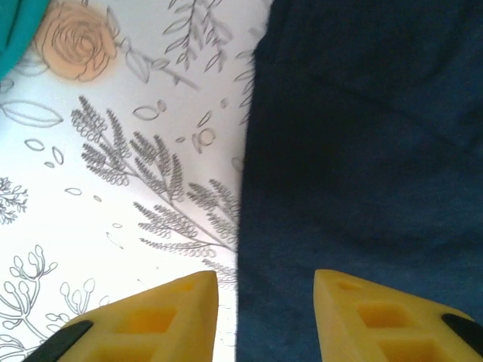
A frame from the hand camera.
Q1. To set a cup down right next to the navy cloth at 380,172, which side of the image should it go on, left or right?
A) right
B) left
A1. A

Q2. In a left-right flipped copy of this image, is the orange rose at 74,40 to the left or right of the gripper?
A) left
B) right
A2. B

